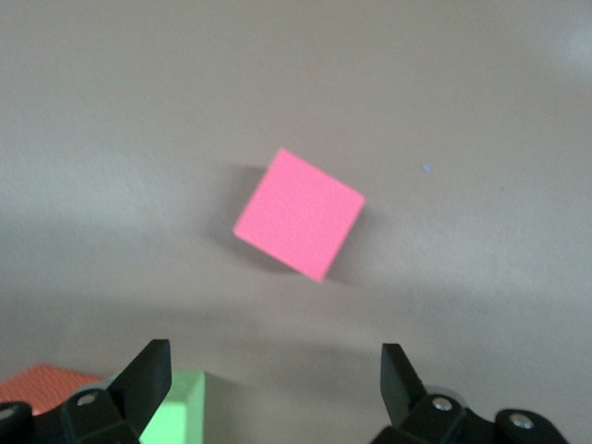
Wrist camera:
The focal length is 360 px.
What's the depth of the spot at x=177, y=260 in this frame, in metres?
0.27 metres or so.
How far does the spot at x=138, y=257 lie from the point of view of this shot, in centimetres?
Approximately 26 centimetres.
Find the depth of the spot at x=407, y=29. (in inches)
The depth is 11 inches.
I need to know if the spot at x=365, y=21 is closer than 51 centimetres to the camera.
Yep.
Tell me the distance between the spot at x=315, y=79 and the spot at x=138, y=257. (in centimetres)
Straight line: 19 centimetres.
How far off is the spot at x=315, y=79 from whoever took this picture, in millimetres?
I'd say 283 millimetres.
